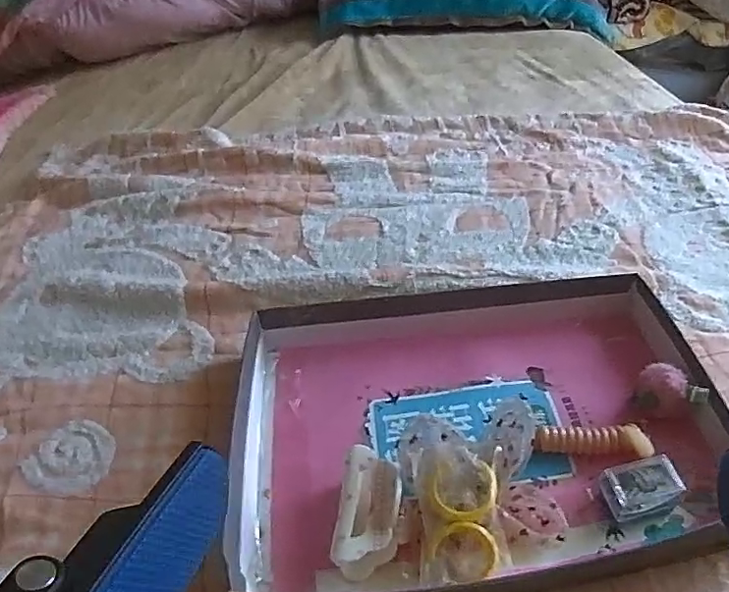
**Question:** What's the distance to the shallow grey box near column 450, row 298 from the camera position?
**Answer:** I'd estimate 0.452 metres.

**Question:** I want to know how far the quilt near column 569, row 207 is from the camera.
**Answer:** Roughly 0.601 metres from the viewpoint.

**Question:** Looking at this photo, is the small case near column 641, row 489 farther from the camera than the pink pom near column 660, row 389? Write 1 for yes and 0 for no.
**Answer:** 0

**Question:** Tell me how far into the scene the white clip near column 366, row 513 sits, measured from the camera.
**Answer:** Somewhere near 0.315 metres.

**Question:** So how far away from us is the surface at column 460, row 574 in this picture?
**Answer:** Somewhere near 0.287 metres.

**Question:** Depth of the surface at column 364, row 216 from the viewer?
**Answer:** 0.604 metres or so.

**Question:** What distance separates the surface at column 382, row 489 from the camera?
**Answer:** 0.324 metres from the camera.

